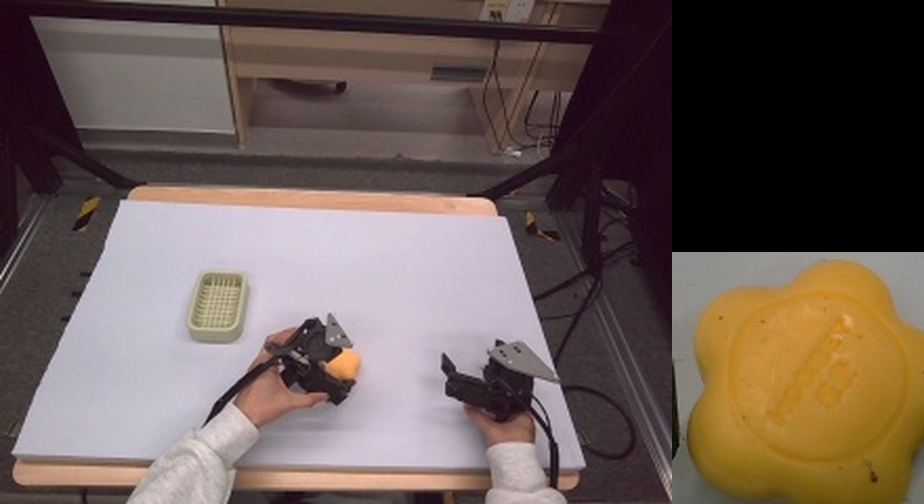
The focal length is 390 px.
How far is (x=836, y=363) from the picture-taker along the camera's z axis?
0.282 ft

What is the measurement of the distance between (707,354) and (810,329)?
2.4cm

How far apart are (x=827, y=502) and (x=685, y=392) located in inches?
2.31

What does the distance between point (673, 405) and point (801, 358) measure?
32 mm

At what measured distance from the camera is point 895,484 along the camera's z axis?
83mm

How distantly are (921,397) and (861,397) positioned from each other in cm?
1.3

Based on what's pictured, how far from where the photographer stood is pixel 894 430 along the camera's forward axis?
8.4cm

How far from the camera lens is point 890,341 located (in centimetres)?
8.8

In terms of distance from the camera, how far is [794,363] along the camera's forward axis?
8.6cm

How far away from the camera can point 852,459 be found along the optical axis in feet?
0.268

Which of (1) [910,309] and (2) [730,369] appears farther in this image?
(1) [910,309]

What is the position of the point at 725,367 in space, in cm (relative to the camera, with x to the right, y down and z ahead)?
(-1.6, -0.2, 8.6)

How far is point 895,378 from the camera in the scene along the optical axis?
86 mm

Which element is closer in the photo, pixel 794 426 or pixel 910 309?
pixel 794 426

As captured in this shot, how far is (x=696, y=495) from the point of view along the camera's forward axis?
11.1 cm

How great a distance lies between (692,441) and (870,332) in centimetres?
4.6

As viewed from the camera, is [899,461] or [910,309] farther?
[910,309]

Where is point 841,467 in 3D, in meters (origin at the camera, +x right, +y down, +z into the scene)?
(0.009, 0.018, 0.082)

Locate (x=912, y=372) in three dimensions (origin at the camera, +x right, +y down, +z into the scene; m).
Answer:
(0.025, -0.001, 0.087)

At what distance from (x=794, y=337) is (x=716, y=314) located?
0.020 meters

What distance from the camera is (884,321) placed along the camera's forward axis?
0.090m
